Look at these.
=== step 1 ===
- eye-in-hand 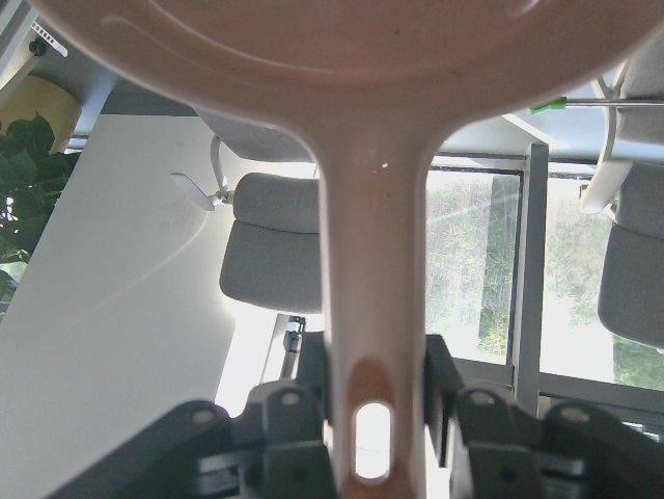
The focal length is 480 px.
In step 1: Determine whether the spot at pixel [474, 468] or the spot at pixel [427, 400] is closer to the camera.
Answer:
The spot at pixel [474, 468]
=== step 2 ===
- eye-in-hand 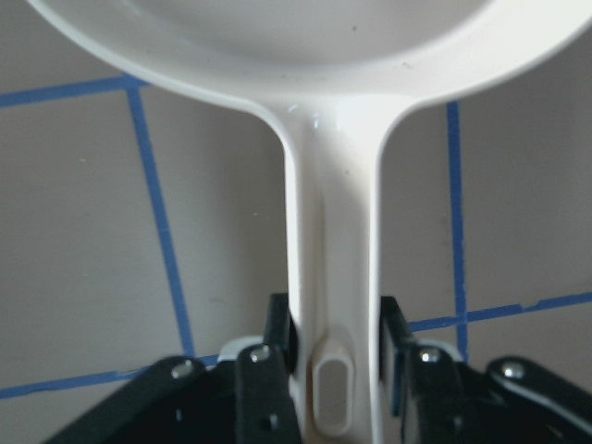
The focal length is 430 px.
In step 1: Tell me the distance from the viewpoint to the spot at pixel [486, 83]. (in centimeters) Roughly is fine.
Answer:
14 centimetres
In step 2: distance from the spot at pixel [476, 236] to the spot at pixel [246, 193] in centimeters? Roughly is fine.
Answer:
19 centimetres
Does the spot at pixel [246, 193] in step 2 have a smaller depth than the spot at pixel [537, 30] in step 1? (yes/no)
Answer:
No
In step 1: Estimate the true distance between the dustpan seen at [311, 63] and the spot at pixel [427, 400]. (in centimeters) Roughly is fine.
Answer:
11 centimetres
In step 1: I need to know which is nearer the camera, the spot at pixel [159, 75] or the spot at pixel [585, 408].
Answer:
The spot at pixel [585, 408]
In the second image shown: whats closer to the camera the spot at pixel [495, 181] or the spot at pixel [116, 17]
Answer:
The spot at pixel [116, 17]
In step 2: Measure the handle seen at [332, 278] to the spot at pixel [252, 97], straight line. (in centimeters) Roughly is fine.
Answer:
7 centimetres
